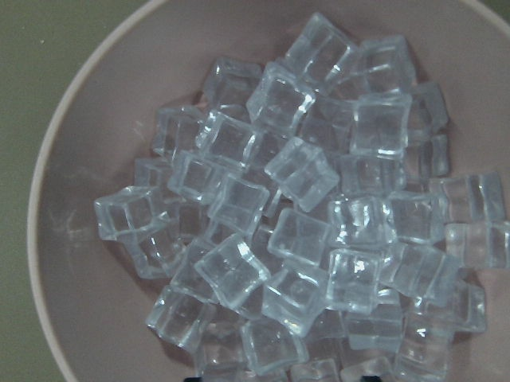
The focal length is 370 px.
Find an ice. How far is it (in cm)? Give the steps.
Pixel: (295, 215)
Edges: (275, 228), (324, 248)
Apparent span = √((324 - 275)² + (248 - 228)²) = 53 px
Real span ≈ 2.3 cm
Depth = focal length · real span / apparent span = 370 · 2.3 / 53 = 16.1 cm
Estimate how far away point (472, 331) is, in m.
0.162
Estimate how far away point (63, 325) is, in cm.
13.4
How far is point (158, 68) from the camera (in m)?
0.156
